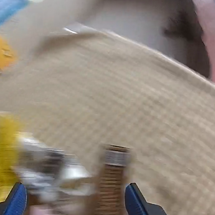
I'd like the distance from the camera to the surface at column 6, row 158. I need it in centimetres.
Somewhere near 14.6 cm.

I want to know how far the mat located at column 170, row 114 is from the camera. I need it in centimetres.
22.8 cm, roughly.

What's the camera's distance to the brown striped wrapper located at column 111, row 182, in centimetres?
Estimated at 13.0 cm.

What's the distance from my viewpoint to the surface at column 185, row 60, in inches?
Its depth is about 40.4 in.

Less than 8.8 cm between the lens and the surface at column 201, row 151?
no

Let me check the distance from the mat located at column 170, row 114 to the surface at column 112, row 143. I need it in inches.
I get 3.2 in.

